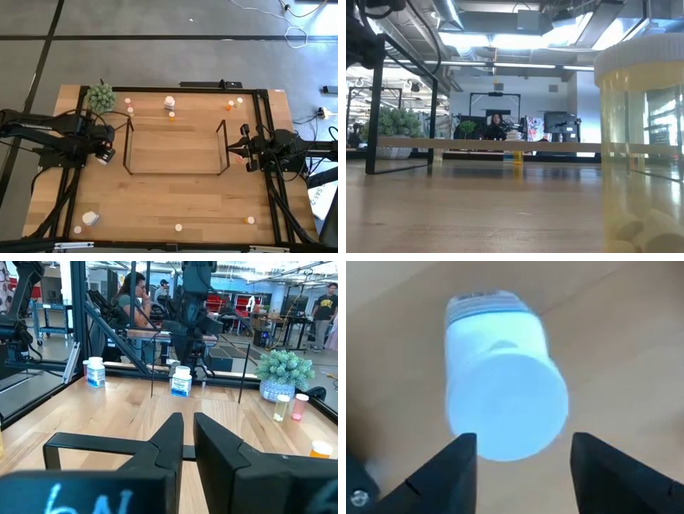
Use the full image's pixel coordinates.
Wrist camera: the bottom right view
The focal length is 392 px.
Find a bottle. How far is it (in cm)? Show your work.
Position in the image: (501, 386)
Endpoints: (446, 376), (560, 374)
Size in pixels = √((560 - 446)² + (376 - 374)²) = 114 px
Real size ≈ 3.6 cm
Distance = focal length × real size / size in pixels = 392 × 3.6 / 114 = 12.4 cm
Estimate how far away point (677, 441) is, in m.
0.25
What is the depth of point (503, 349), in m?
0.12
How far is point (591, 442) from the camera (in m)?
0.10
